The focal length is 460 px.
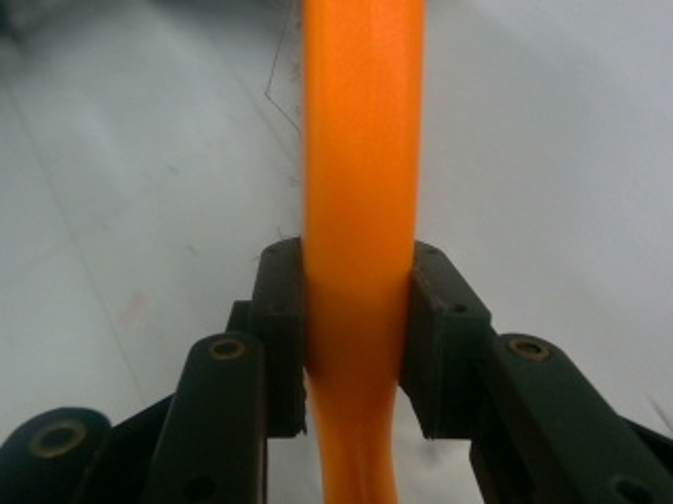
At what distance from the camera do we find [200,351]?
2.74 inches

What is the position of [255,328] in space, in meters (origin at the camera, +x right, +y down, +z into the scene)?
(-0.014, 0.013, 0.075)

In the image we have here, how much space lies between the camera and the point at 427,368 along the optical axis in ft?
0.265

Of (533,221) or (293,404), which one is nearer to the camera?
(293,404)

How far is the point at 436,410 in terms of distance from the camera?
7.9 cm

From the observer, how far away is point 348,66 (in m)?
0.082

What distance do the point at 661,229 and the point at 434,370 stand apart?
0.377 feet

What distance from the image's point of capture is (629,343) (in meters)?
0.144

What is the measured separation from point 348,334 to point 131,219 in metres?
0.124

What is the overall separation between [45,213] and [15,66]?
0.256 feet

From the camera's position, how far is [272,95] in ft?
0.597

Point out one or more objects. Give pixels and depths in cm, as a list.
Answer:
- brush handle (360, 158): 8.5 cm

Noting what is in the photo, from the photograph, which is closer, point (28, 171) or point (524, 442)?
point (524, 442)

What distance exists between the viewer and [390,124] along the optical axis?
84 millimetres

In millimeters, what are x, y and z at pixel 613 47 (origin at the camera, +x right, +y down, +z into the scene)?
(98, -73, 167)

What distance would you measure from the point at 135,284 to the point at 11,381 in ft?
0.201

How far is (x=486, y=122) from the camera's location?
0.167 meters

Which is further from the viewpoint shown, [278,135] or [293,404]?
[278,135]
